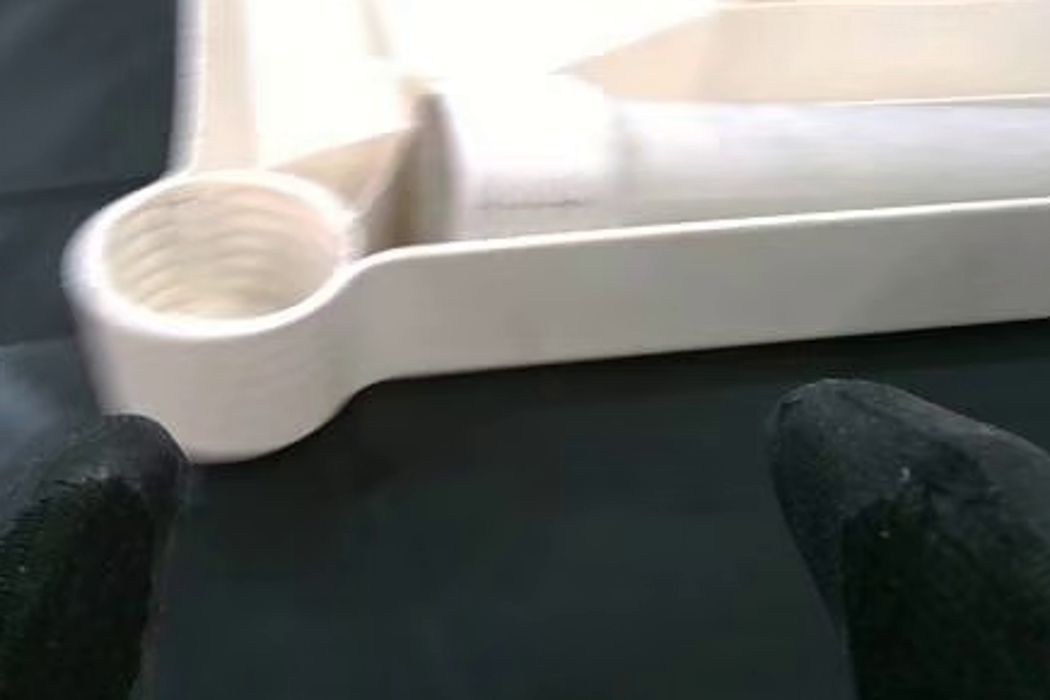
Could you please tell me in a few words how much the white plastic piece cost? The photo can't show its price.
Estimate the distance between the camera and the empty threaded round socket at column 218, row 257. Roughly is fine. 206 mm or so.
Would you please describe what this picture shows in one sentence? Two black gripper fingertips are in front of a white plastic frame that has an open, ridged socket at its corner and a white tube lying along its inner side, against a dark background.
What would you say the width of the empty threaded round socket at column 218, row 257 is? Roughly is fine. 51 mm, roughly.
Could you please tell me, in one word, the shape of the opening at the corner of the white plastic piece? Round
